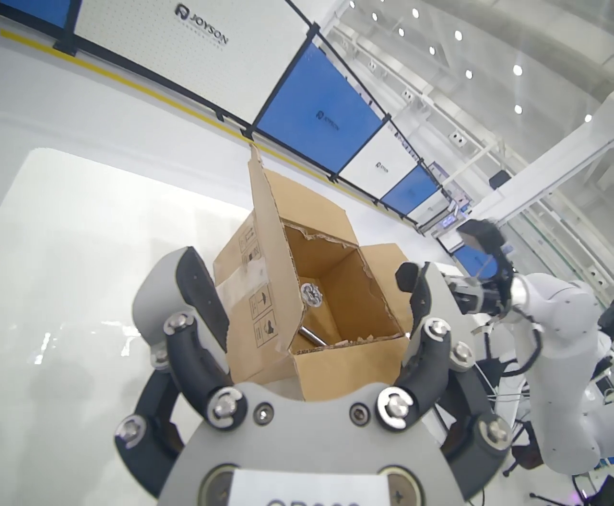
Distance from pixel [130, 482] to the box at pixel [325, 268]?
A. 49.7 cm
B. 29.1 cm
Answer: A.
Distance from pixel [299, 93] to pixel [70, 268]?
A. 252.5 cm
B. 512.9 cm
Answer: A.
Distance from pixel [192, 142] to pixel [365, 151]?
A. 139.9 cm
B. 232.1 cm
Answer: B.
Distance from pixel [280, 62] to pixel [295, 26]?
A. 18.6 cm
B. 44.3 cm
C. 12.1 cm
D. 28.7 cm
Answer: D.
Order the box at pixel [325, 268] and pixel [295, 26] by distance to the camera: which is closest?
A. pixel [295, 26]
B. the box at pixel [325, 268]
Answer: B.
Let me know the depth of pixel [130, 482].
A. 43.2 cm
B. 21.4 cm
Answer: B.
